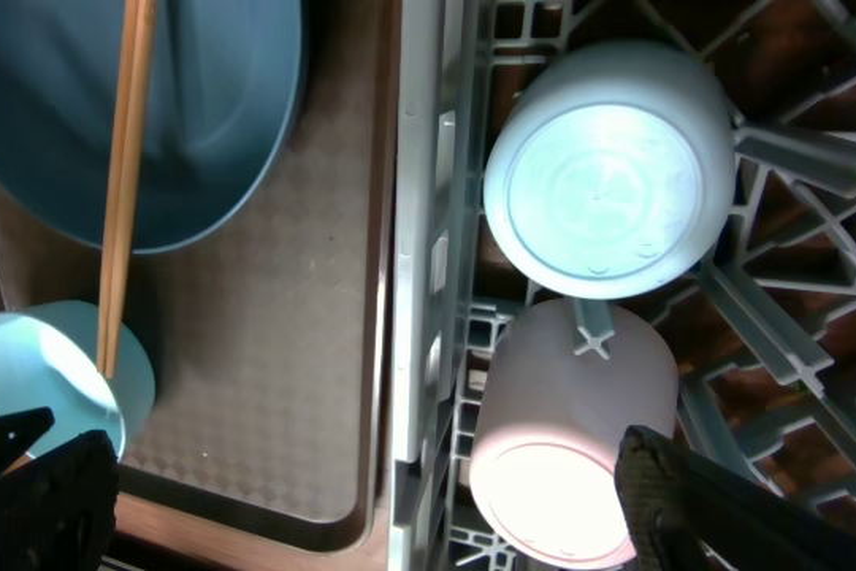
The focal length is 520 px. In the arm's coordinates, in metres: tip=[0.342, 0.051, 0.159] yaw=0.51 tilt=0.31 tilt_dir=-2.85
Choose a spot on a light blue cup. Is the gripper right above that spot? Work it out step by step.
Light blue cup: pixel (612, 165)
Where the gripper would land: (426, 316)
Error right in the picture ≈ 0.044 m
Error up in the picture ≈ 0.050 m
Picture right, in the arm's axes = (cos(yaw), sin(yaw)) = (cos(0.51), sin(0.51)) = (0.873, 0.488)
Picture up, in the arm's axes = (-sin(yaw), cos(yaw)) = (-0.488, 0.873)
Move = error right · picture right + error up · picture up = 0.044 · (0.873, 0.488) + 0.050 · (-0.488, 0.873) = (0.014, 0.065) m
Target = tip + move = (0.342, 0.051) + (0.014, 0.065) = (0.356, 0.116) m
Distance to move = √(0.014² + 0.065²) = 0.066 m
Lined up (within 0.02 m)? 0.066 ≥ 0.02, so no
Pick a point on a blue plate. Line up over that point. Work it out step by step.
Blue plate: pixel (27, 95)
Where the gripper would land: (426, 316)
Error right in the picture ≈ -0.236 m
Error up in the picture ≈ 0.062 m
Picture right, in the arm's axes = (cos(yaw), sin(yaw)) = (cos(0.51), sin(0.51)) = (0.873, 0.488)
Picture up, in the arm's axes = (-sin(yaw), cos(yaw)) = (-0.488, 0.873)
Move = error right · picture right + error up · picture up = -0.236 · (0.873, 0.488) + 0.062 · (-0.488, 0.873) = (-0.236, -0.061) m
Target = tip + move = (0.342, 0.051) + (-0.236, -0.061) = (0.106, -0.010) m
Distance to move = √((-0.236)² + (-0.061)²) = 0.244 m
Lined up to begin with (within 0.02 m)? 0.244 ≥ 0.02, so no
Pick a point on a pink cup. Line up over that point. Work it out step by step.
Pink cup: pixel (574, 429)
Where the gripper would land: (426, 316)
Error right in the picture ≈ 0.047 m
Error up in the picture ≈ -0.030 m
Picture right, in the arm's axes = (cos(yaw), sin(yaw)) = (cos(0.51), sin(0.51)) = (0.873, 0.488)
Picture up, in the arm's axes = (-sin(yaw), cos(yaw)) = (-0.488, 0.873)
Move = error right · picture right + error up · picture up = 0.047 · (0.873, 0.488) + (-0.030) · (-0.488, 0.873) = (0.056, -0.003) m
Target = tip + move = (0.342, 0.051) + (0.056, -0.003) = (0.398, 0.048) m
Distance to move = √(0.056² + (-0.003)²) = 0.056 m
Lined up to begin with (within 0.02 m)? 0.056 ≥ 0.02, so no
